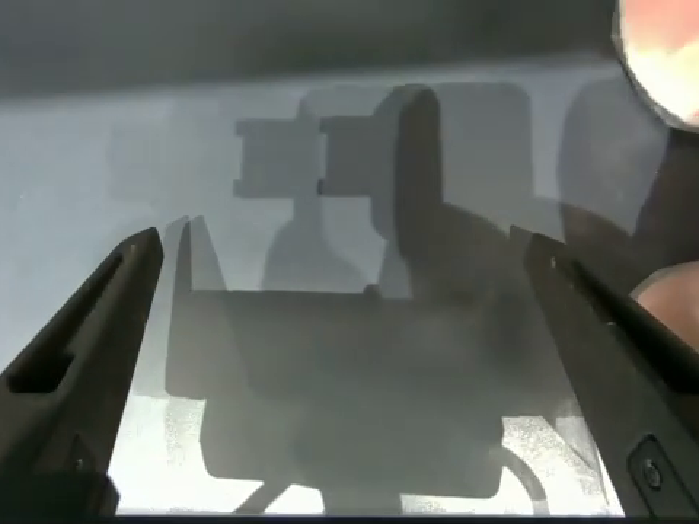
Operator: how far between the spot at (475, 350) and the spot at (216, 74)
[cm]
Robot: Around 12.3 centimetres
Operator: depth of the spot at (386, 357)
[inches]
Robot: Around 5.7 inches
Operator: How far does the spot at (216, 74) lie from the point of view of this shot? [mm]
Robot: Around 160 millimetres
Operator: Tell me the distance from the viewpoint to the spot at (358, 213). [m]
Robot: Around 0.152 metres
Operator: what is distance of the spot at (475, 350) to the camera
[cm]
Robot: Around 14.5 centimetres
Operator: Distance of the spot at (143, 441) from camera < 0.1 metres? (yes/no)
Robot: No
